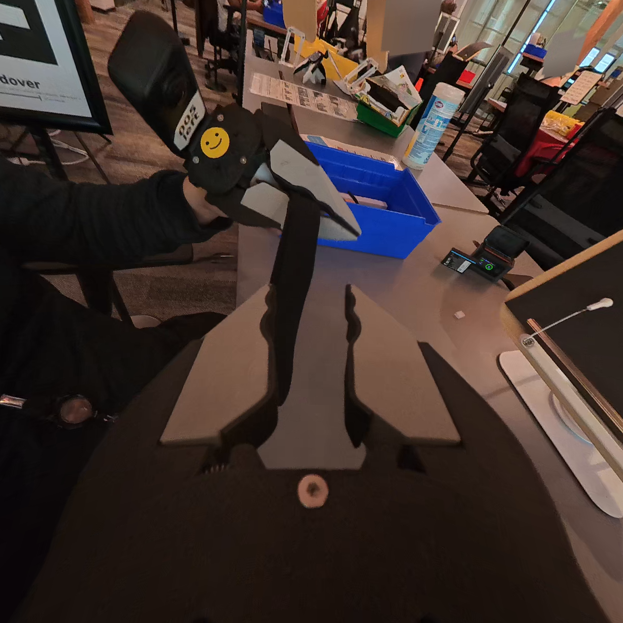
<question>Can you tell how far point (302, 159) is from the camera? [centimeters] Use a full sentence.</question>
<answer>Along the camera's viewing axis, point (302, 159) is 21.4 cm out.</answer>
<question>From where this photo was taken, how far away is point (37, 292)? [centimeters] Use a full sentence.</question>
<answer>The range from the camera to point (37, 292) is 27.6 cm.</answer>
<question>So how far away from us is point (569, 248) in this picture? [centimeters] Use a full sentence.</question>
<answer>In this image, the depth of point (569, 248) is roughly 137.3 cm.</answer>
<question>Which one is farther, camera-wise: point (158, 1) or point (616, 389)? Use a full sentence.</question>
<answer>Of the pair point (158, 1) and point (616, 389), the one farther out is point (158, 1).</answer>
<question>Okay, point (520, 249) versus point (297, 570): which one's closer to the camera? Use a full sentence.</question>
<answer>Of point (520, 249) and point (297, 570), the one in front from the camera's view is point (297, 570).</answer>
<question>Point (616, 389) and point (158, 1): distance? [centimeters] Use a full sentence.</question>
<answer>Point (616, 389) and point (158, 1) are 815.1 cm apart.</answer>
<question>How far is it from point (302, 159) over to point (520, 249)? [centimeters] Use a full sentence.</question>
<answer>distance from point (302, 159) to point (520, 249) is roughly 56.5 cm</answer>
